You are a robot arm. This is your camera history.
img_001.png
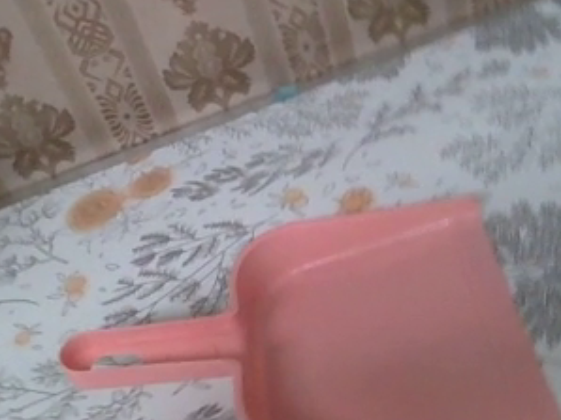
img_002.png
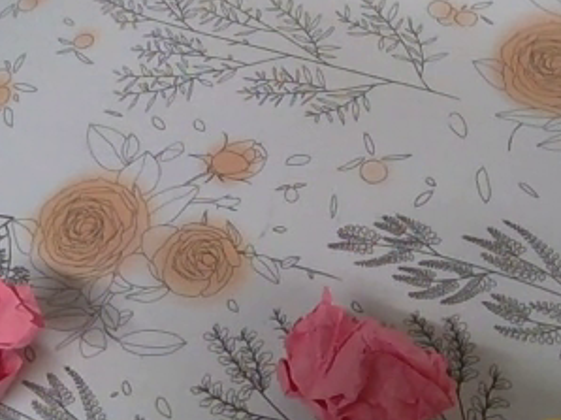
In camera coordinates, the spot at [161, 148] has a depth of 26.3 cm.
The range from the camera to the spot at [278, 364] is 21.9 cm.
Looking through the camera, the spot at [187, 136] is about 26.4 cm away.
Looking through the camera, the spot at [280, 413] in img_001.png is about 33.0 cm away.
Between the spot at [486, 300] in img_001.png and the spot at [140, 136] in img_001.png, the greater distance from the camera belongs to the spot at [140, 136] in img_001.png.
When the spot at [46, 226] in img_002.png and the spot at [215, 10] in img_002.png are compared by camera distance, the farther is the spot at [215, 10] in img_002.png.
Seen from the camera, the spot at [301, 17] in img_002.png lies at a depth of 28.8 cm.
